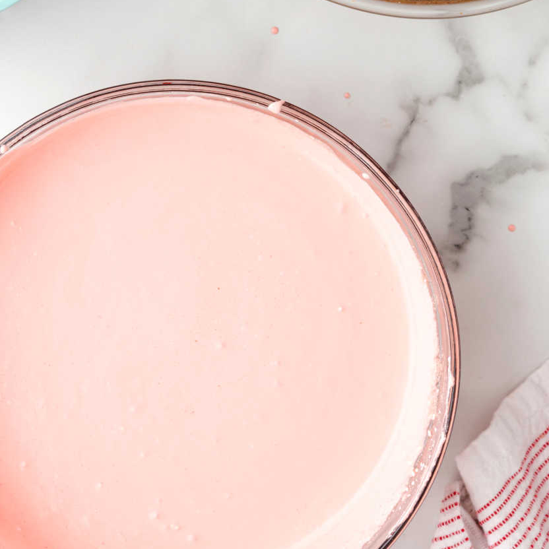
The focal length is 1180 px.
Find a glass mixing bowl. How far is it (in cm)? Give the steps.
Position in the image: (407, 227)
Opposite edges: (8, 137), (425, 493)
Size in pixels = √((425 - 8)² + (493 - 137)²) = 548 px
Physical size ≈ 24.7 cm
Depth = focal length × physical size / size in pixels = 1180 × 24.7 / 548 = 53.2 cm
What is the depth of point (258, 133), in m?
0.532
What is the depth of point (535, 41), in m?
0.574
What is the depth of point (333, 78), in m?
0.574
